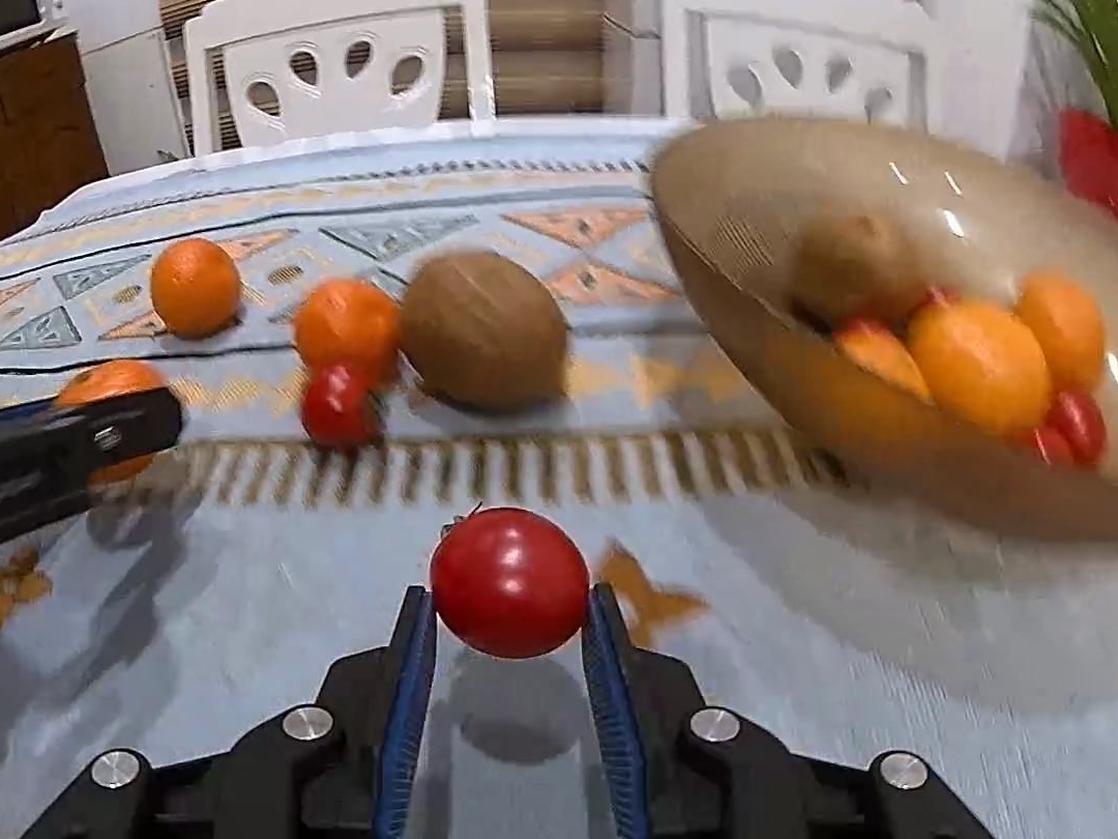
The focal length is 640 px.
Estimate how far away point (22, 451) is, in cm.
10.7
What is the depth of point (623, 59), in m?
1.079
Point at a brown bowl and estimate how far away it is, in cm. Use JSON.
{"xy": [738, 189], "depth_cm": 25.6}
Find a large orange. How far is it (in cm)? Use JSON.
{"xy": [117, 376], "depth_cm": 17.3}
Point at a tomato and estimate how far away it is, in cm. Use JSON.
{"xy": [508, 581], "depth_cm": 10.5}
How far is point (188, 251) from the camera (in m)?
0.252
